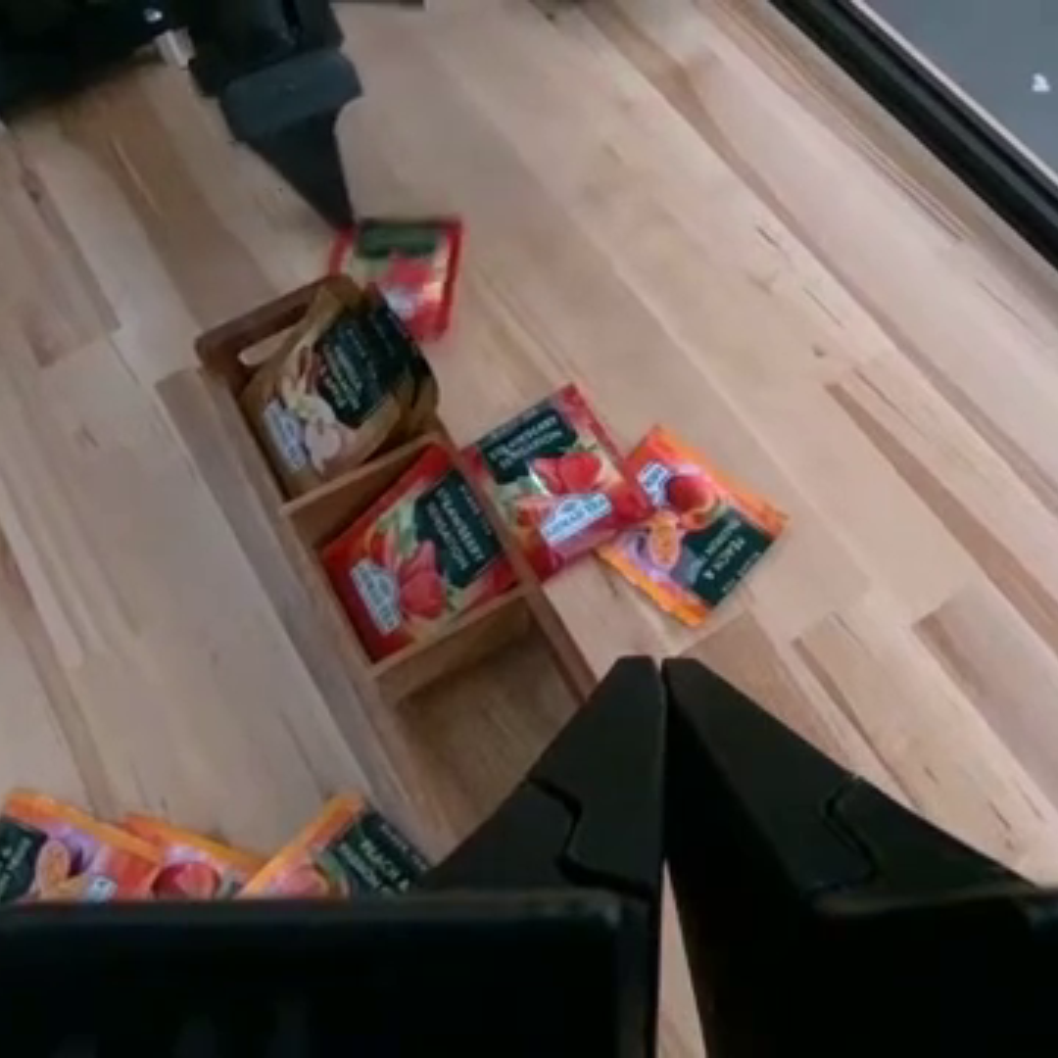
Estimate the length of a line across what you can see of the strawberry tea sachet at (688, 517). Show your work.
True size ≈ 6.3 cm
Edge pixels: (639, 587), (719, 475)
Size in the image = √((719 - 639)² + (587 - 475)²) = 138 px
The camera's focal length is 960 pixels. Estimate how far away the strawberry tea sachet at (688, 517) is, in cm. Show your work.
Depth = focal length · true size / size in the image = 960 · 6.3 / 138 = 43.8 cm
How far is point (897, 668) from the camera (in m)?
0.396
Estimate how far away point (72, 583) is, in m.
0.419
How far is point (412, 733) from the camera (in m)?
0.386
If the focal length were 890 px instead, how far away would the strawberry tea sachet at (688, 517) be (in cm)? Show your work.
Depth = focal length · true size / size in the image = 890 · 6.3 / 138 = 40.6 cm
